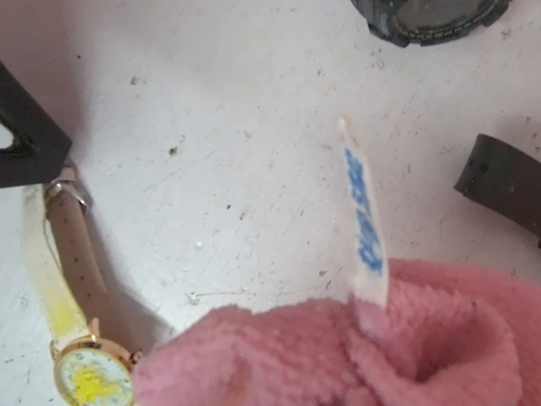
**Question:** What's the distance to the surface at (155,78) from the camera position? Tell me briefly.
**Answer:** Its depth is about 7.8 inches.

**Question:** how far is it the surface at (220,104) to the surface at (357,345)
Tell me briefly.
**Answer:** Just about 5.3 inches.

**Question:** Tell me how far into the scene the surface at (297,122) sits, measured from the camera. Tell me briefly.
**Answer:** Approximately 7.3 inches.

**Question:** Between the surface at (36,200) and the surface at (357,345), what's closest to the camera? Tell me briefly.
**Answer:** I'd say the surface at (357,345).

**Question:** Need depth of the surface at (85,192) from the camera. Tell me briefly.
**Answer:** 8.1 inches, roughly.

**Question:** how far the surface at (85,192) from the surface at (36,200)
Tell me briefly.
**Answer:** Around 0.7 inches.

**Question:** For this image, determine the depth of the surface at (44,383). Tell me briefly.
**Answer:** Roughly 8.3 inches from the viewpoint.

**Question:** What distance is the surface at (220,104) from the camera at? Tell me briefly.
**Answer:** 7.6 inches or so.

